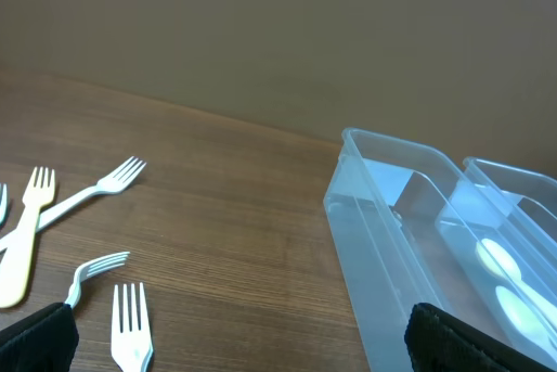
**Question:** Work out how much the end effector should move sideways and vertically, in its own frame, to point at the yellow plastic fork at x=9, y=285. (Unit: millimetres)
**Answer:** left: 168; down: 95

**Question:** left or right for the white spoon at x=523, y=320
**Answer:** right

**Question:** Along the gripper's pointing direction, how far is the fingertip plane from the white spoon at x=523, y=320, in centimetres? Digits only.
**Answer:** 17.8

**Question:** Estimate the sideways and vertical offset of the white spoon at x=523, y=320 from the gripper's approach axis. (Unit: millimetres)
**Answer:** right: 269; down: 182

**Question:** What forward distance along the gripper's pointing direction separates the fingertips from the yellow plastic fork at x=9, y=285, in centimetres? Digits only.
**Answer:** 12.5

